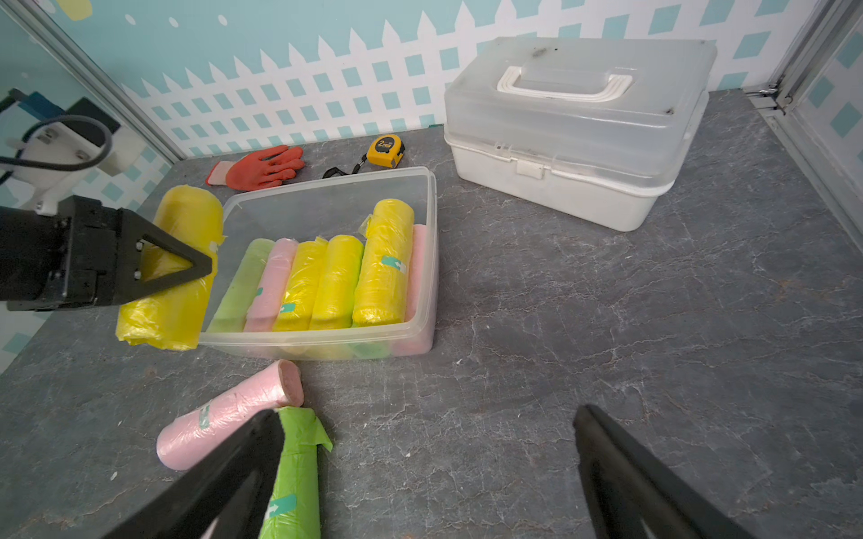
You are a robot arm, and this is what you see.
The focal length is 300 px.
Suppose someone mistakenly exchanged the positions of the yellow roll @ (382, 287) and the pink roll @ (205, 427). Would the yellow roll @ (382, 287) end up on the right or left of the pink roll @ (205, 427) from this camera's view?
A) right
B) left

B

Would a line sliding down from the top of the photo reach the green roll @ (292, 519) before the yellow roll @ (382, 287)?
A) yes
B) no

B

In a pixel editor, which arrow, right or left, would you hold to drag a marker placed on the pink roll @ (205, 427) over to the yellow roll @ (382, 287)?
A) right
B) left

A

